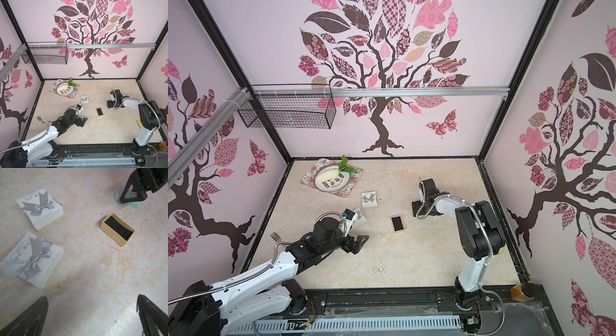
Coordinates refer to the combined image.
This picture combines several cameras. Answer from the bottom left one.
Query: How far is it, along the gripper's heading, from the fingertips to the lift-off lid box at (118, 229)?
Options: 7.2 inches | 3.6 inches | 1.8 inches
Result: 7.2 inches
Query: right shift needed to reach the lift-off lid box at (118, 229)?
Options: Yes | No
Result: Yes
